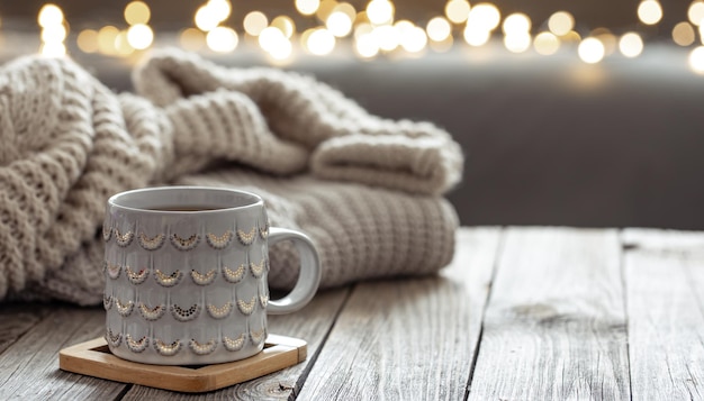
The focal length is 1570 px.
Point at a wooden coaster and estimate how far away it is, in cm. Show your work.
Location: (182, 375)
Opposite edges: (59, 366), (304, 360)
Size in pixels = √((304 − 59)² + (366 − 360)²) = 245 px
Actual size ≈ 12.9 cm
Depth = focal length × actual size ÷ size in pixels = 1570 × 12.9 ÷ 245 = 82.7 cm
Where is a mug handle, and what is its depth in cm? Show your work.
Location: (304, 275)
Opposite edges: (296, 310), (298, 231)
Size in pixels = √((298 − 296)² + (310 − 231)²) = 79 px
Actual size ≈ 4.4 cm
Depth = focal length × actual size ÷ size in pixels = 1570 × 4.4 ÷ 79 = 87.4 cm
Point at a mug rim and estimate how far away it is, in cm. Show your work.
Location: (183, 189)
Opposite edges: (108, 199), (262, 199)
Size in pixels = 262 − 108 = 154 px
Actual size ≈ 8.4 cm
Depth = focal length × actual size ÷ size in pixels = 1570 × 8.4 ÷ 154 = 85.6 cm
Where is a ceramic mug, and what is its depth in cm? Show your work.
Location: (195, 274)
Opposite edges: (107, 281), (318, 267)
Size in pixels = √((318 − 107)² + (281 − 267)²) = 211 px
Actual size ≈ 11.1 cm
Depth = focal length × actual size ÷ size in pixels = 1570 × 11.1 ÷ 211 = 82.6 cm
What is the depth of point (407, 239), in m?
1.089
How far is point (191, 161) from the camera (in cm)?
107.7
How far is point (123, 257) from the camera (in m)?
0.827
